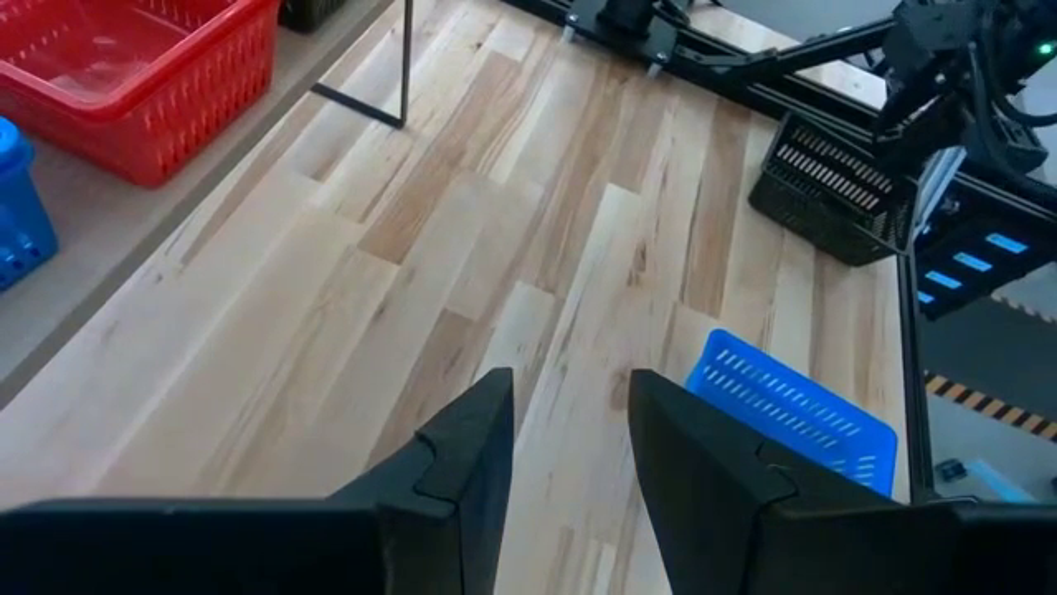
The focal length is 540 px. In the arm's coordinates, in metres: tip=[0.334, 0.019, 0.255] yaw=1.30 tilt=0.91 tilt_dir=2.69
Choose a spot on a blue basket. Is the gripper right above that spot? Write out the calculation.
Blue basket: at (739, 379)
Going straight down, the gripper lands at: (454, 549)
Gap right in the image ≈ 0.206 m
Gap up in the image ≈ 0.121 m
Image right, in the arm's axes = (cos(yaw), sin(yaw)) = (cos(1.30), sin(1.30)) = (0.267, 0.964)
Image up, in the arm's axes = (-sin(yaw), cos(yaw)) = (-0.964, 0.267)
Move = gap right · image right + gap up · image up = 0.206 · (0.267, 0.964) + 0.121 · (-0.964, 0.267) = (-0.062, 0.231) m
Goal = tip + move = (0.334, 0.019) + (-0.062, 0.231) = (0.272, 0.250) m
Length of the move = √((-0.062)² + 0.231²) = 0.239 m
Lined up (within 0.02 m)? 0.239 ≥ 0.02, so no
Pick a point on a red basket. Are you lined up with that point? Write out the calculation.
Red basket: at (192, 58)
Going straight down, the gripper lands at: (454, 549)
Gap right in the image ≈ -0.137 m
Gap up in the image ≈ 0.155 m
Image right, in the arm's axes = (cos(yaw), sin(yaw)) = (cos(1.30), sin(1.30)) = (0.267, 0.964)
Image up, in the arm's axes = (-sin(yaw), cos(yaw)) = (-0.964, 0.267)
Move = gap right · image right + gap up · image up = -0.137 · (0.267, 0.964) + 0.155 · (-0.964, 0.267) = (-0.186, -0.091) m
Goal = tip + move = (0.334, 0.019) + (-0.186, -0.091) = (0.148, -0.072) m
Length of the move = √((-0.186)² + (-0.091)²) = 0.207 m
Lined up (within 0.02 m)? 0.207 ≥ 0.02, so no
